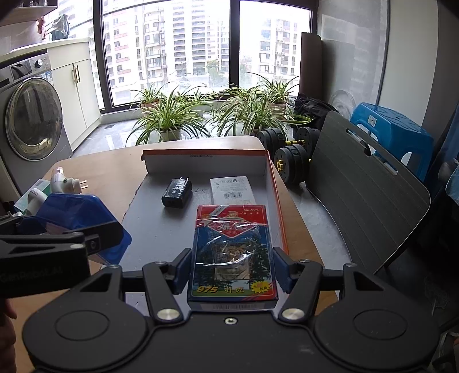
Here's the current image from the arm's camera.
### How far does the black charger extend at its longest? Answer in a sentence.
The span of the black charger along its longest direction is 5.3 centimetres.

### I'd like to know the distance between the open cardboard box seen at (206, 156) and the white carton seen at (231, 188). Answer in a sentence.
The vector from the open cardboard box to the white carton has a length of 9.2 centimetres.

